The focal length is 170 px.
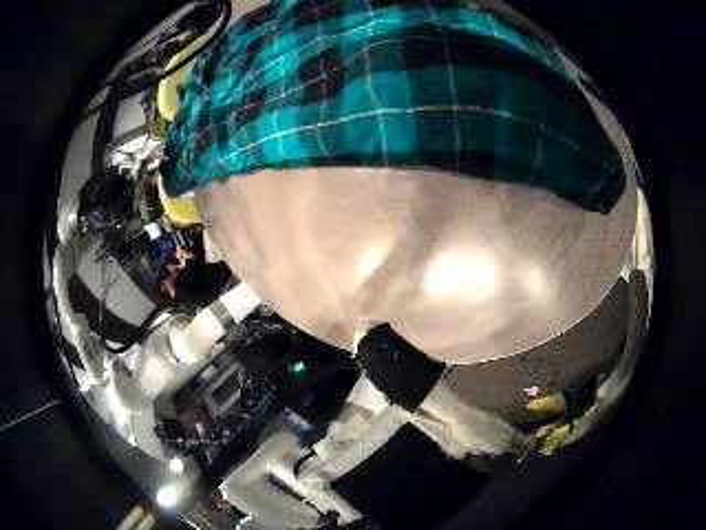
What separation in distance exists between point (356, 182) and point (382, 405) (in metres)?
0.337

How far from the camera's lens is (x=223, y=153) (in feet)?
0.473

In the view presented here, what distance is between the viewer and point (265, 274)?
11.19 inches

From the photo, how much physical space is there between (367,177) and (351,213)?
0.033m

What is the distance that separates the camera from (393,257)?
0.457ft

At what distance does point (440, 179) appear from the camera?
9.4 cm

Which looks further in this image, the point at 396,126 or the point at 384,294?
the point at 384,294

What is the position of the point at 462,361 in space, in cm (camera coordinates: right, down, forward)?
(13.2, 11.5, 14.8)

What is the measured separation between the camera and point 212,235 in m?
0.364

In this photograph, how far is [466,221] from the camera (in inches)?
3.81

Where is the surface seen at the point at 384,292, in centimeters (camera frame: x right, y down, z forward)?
(3.7, 3.2, 16.2)

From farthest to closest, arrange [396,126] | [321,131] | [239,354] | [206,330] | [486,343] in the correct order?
[239,354]
[206,330]
[486,343]
[321,131]
[396,126]

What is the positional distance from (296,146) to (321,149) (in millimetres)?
23

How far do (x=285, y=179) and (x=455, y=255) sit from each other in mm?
173

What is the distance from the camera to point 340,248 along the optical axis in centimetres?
16.4

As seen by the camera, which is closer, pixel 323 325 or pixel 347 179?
pixel 347 179

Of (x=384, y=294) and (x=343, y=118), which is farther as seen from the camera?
(x=384, y=294)

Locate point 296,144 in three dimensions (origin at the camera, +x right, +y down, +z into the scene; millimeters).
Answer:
(-40, -90, 110)

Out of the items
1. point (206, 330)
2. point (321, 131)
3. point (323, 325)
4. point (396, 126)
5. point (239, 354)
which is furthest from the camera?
point (239, 354)

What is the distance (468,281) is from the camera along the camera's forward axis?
11.3cm

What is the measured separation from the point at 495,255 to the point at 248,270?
0.393 m

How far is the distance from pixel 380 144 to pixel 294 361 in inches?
19.06

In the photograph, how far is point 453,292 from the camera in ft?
0.408
